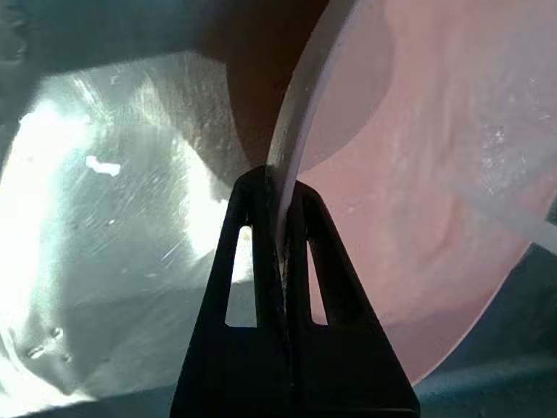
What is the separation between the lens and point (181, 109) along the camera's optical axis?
18.3 cm

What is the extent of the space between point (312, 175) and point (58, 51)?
0.320 feet

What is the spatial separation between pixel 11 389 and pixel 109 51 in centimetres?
16.9

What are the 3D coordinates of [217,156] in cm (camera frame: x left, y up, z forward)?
(2.6, 2.2, 20.0)

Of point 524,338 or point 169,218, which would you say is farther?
point 524,338

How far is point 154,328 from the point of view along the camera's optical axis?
0.235 m

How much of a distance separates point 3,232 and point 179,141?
3.10 inches

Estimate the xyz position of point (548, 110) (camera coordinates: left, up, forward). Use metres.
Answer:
(-0.119, 0.044, 0.222)

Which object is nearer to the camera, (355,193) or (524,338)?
(355,193)

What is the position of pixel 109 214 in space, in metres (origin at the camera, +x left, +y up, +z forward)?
(0.071, -0.002, 0.191)

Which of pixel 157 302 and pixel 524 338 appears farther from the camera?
pixel 524 338

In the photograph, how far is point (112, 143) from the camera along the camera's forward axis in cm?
17.7

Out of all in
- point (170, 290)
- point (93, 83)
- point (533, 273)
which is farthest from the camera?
point (533, 273)

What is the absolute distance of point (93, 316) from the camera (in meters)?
0.214

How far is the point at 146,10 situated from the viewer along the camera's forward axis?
0.522 feet

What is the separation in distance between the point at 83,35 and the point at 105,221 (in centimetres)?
7.5

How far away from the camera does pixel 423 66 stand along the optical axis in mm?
176

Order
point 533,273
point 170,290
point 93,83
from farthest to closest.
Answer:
point 533,273, point 170,290, point 93,83

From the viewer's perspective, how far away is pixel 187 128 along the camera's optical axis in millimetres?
188

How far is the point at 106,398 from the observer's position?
0.243 metres

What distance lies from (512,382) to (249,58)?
12.04 inches

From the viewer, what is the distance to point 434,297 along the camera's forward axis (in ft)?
0.712

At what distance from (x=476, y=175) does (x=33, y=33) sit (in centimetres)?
18.6
